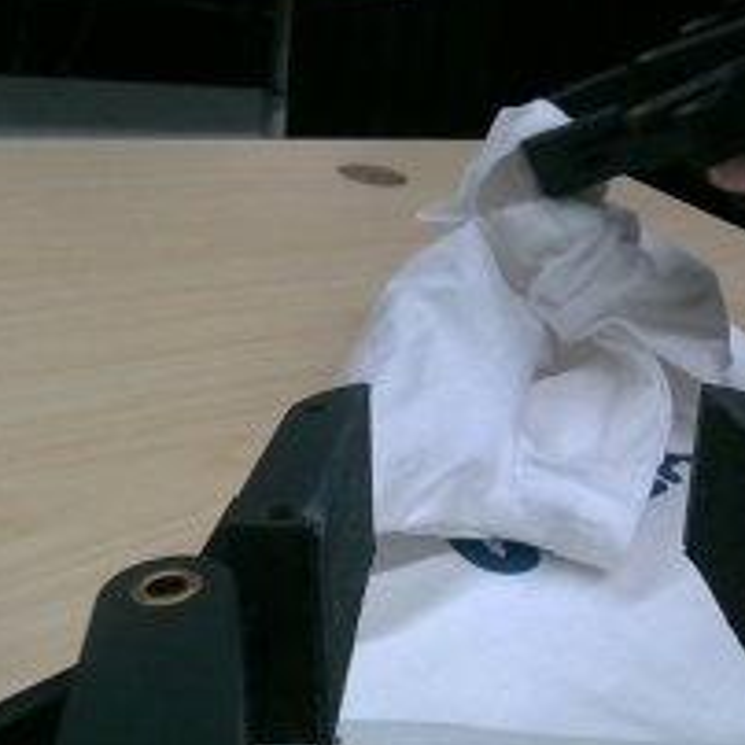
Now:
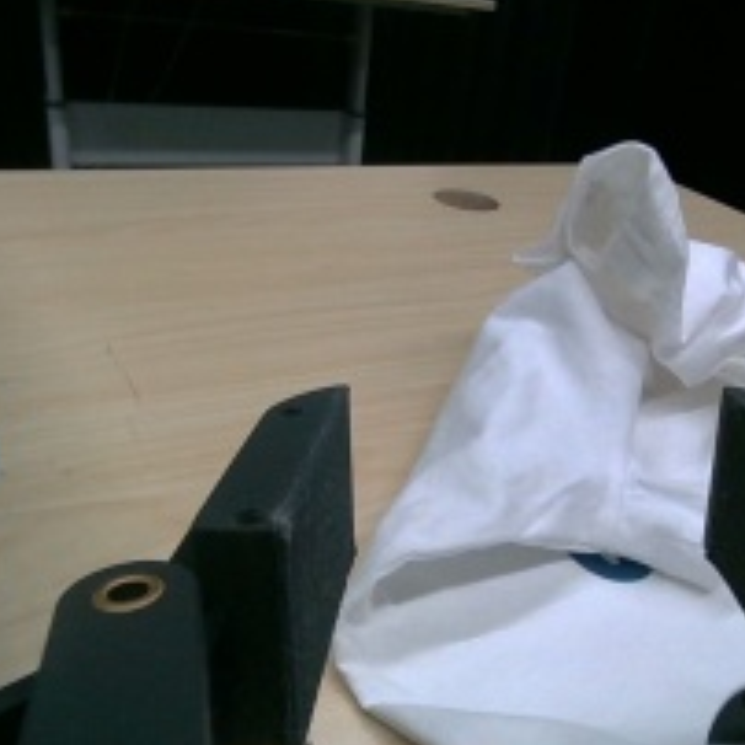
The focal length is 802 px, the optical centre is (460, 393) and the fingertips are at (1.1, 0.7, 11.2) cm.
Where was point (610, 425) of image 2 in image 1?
[503, 399]
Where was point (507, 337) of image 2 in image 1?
[397, 298]
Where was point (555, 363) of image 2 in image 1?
[448, 329]
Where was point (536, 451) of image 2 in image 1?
[422, 430]
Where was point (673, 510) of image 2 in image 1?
[567, 488]
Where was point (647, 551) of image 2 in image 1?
[540, 533]
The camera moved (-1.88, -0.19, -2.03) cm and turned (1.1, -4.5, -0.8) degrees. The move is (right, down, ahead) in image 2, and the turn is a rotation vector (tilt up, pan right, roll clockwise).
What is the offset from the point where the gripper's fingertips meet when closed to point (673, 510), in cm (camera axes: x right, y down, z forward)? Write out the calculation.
Match in image 1: (567, 488)
Lens distortion: small
Without the rotation = (567, 488) rotated by (-1.1, 4.5, 0.8) degrees = (631, 507)
Shift in x = 631 - 673 = -42 px
Pixels from centre = 631 - 460 = 171 px
Depth = (focal length * move right - pixels from centre * move ahead) / shift = (802 * (-1.88) - 171 * (-2.03)) / (-42) = (-1507.76 - (-347.13)) / (-42) = -1160.63 / (-42) = 27.6 cm
Right of the camera = (x - centre x) * depth / focal length = (673 - 460) * 27.6 / 802 = 7.3 cm
Down from the camera = (y - centre y) * depth / focal length = (510 - 393) * 27.6 / 802 = 4.0 cm
From the fingertips = (right, down, depth) - fingertips = (7.3, 4.0, 27.6) - (1.1, 0.7, 11.2) = (6.2, 3.3, 16.4) cm
Would the fingertips close on that exact spot? no
